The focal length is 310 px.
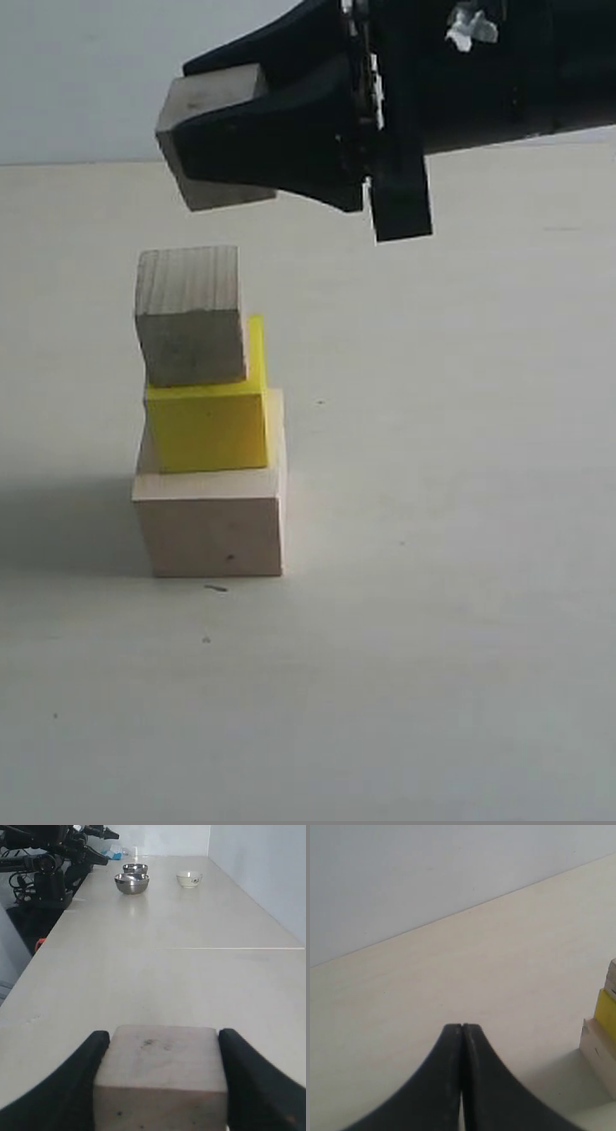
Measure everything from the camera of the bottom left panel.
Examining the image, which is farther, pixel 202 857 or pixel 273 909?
pixel 202 857

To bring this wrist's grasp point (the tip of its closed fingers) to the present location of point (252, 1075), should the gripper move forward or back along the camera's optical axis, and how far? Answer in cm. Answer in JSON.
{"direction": "back", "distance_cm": 3.7}

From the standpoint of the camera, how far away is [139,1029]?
0.131 metres

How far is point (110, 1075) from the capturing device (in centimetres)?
10.1

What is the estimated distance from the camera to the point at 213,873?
1517 millimetres

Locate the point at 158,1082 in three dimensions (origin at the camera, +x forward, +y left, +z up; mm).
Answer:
(97, -2, -32)

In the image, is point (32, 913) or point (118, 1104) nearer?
point (118, 1104)

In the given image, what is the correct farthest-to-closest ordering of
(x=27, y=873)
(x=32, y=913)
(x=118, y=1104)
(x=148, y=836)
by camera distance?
(x=148, y=836)
(x=32, y=913)
(x=27, y=873)
(x=118, y=1104)

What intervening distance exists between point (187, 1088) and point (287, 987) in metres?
0.622

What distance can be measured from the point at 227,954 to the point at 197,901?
421 millimetres

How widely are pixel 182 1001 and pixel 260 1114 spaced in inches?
20.94

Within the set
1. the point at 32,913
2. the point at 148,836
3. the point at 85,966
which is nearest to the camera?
the point at 85,966

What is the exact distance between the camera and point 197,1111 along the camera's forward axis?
0.094m

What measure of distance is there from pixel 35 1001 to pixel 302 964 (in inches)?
23.46

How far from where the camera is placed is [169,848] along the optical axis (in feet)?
6.216

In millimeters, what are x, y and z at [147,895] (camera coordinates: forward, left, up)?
(1198, 21, 315)

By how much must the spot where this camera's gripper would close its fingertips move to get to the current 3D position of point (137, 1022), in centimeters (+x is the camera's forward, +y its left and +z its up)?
(43.0, 3.0, -4.9)

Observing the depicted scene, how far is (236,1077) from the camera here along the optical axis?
96 mm

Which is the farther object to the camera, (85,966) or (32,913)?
(32,913)

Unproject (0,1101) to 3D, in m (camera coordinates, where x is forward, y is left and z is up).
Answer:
(0.417, 0.195, -0.158)

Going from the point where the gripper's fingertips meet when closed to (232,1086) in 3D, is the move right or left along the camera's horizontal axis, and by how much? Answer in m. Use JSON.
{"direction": "right", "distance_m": 0.021}

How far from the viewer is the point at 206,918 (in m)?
0.996

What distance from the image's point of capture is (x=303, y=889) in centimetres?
81.1

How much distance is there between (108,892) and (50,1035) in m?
0.832

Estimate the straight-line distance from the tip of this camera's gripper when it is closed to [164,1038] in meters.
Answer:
0.006

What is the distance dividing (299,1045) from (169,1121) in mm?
480

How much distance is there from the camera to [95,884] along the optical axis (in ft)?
4.380
